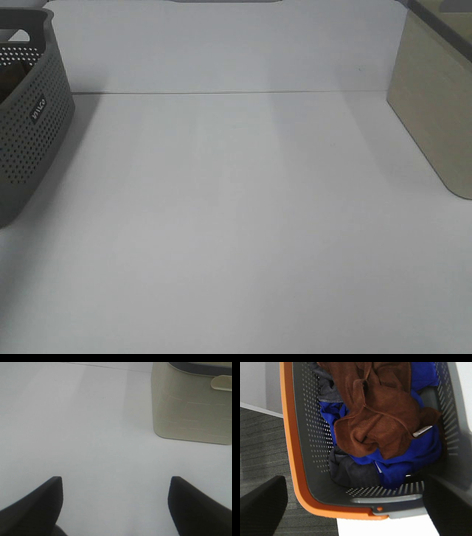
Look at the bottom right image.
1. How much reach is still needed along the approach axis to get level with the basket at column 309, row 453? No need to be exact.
21 centimetres.
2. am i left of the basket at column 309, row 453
No.
